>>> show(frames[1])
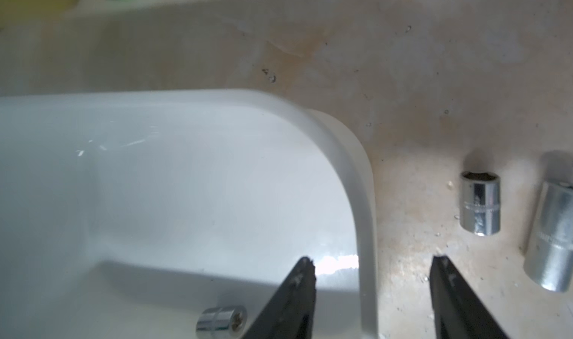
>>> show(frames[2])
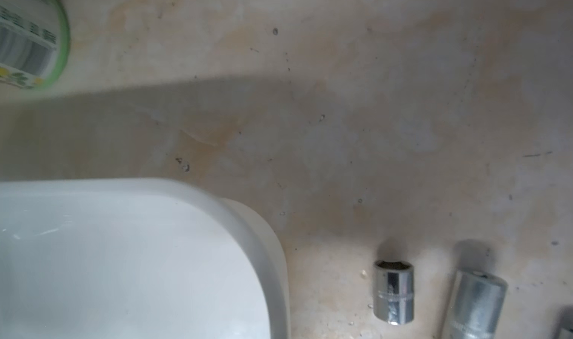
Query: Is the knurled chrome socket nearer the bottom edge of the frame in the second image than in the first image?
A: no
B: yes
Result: B
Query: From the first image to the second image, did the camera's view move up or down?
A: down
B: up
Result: B
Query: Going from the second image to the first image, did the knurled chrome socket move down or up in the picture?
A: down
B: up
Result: B
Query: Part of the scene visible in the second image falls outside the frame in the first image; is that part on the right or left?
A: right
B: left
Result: A
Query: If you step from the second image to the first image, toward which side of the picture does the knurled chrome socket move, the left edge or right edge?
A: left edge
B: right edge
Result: B
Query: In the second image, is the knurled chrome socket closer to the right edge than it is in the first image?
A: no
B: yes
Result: A
